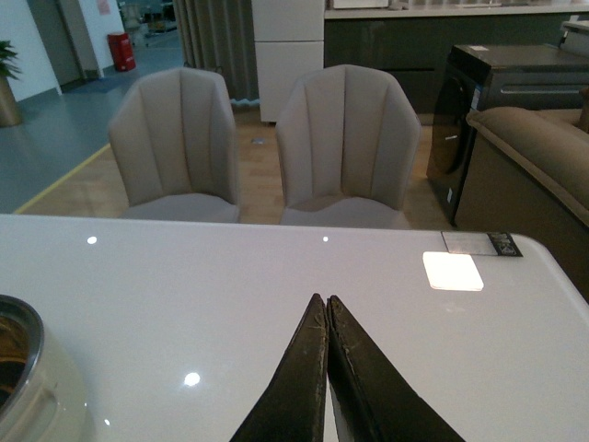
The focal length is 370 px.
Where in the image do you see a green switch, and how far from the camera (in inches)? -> Green switch not found.
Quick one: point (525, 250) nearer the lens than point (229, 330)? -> No.
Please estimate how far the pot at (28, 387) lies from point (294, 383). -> 14.0in.
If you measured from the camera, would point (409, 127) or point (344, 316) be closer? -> Point (344, 316).
